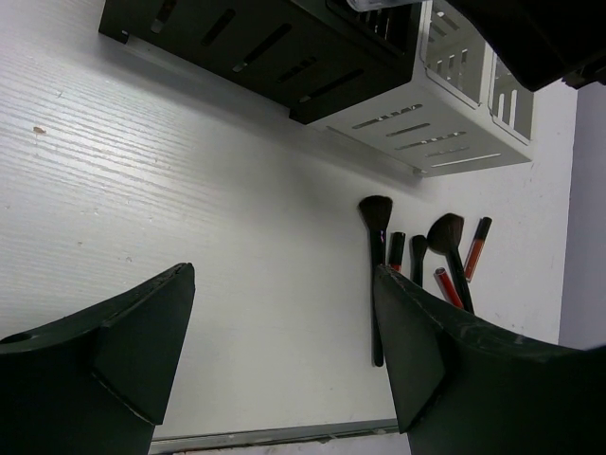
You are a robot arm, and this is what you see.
[request] Would you say the black brush at pixel (x=375, y=208) is left or right of the gripper?
Options: right | left
[reply] right
[request] Tell me whether the jaws would still fall short of the black brush at pixel (x=375, y=208) once pushed 80mm along their axis.
Options: No | Yes
[reply] Yes
